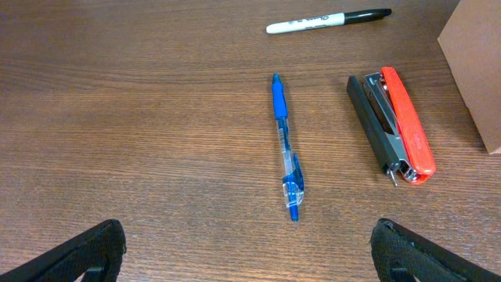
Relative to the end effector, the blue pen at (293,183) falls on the right.
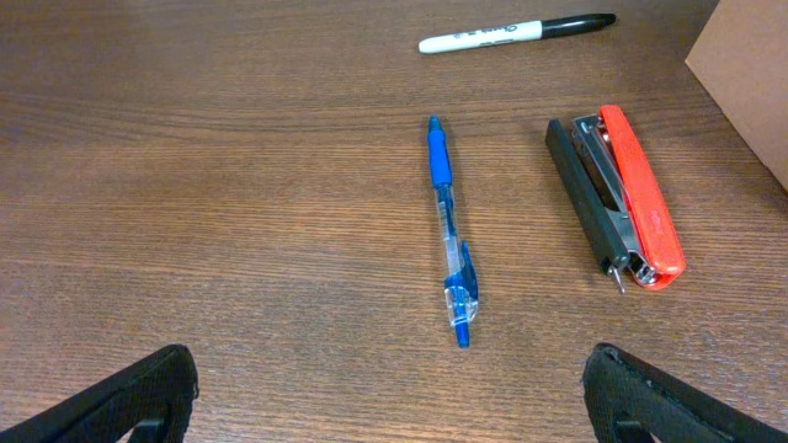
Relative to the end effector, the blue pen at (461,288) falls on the right.
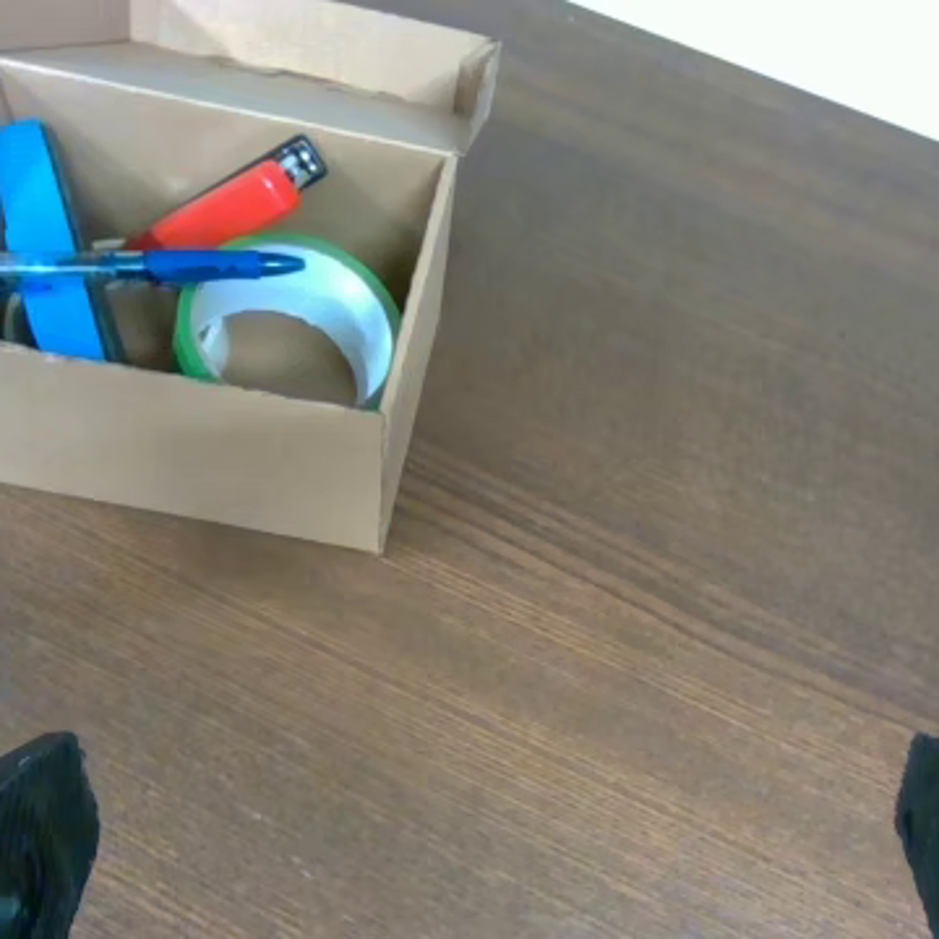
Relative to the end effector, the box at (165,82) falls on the left.
